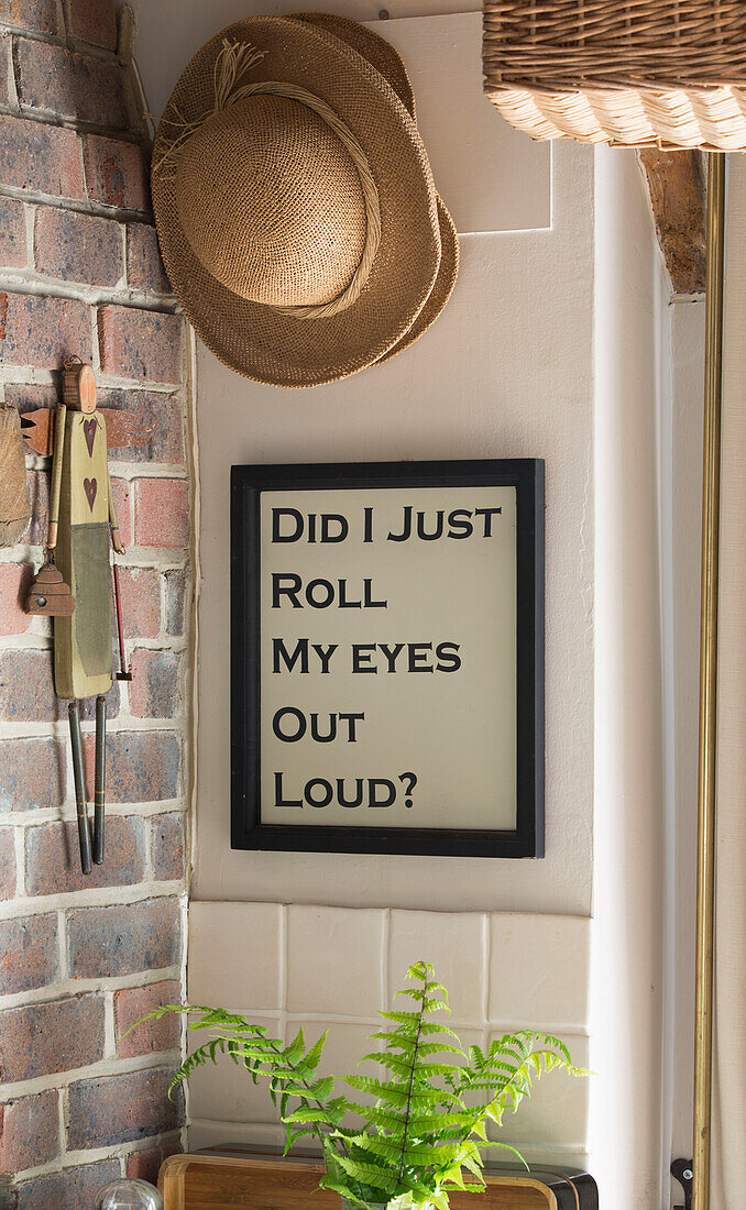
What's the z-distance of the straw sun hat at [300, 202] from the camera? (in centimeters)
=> Looks like 164.4 cm.
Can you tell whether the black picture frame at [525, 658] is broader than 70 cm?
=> no
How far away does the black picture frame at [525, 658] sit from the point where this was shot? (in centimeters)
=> 172.7 cm, roughly.
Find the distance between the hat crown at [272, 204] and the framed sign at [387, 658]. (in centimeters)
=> The distance is about 44.4 cm.
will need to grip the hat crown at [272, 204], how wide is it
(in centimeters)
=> My estimate is 16.4 cm.
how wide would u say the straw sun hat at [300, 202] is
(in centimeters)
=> Just about 34.1 cm.
